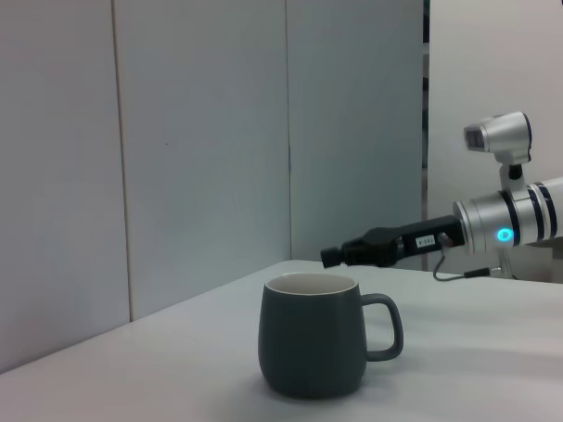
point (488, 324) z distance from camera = 62.2 centimetres
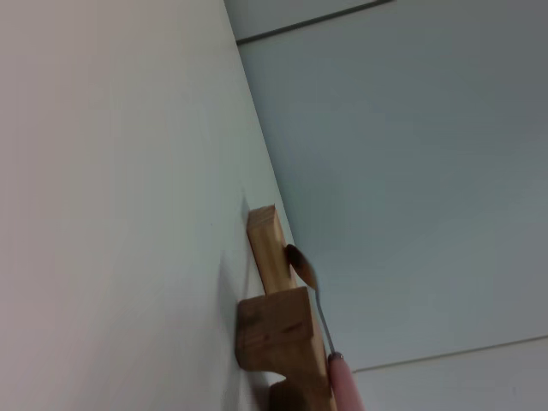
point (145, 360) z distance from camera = 11.3 centimetres
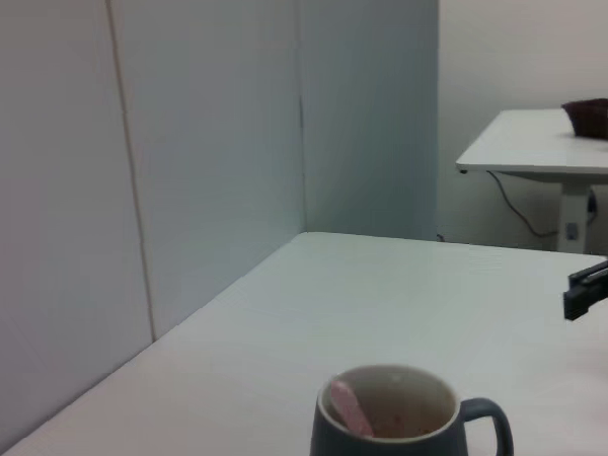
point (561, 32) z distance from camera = 216.6 centimetres
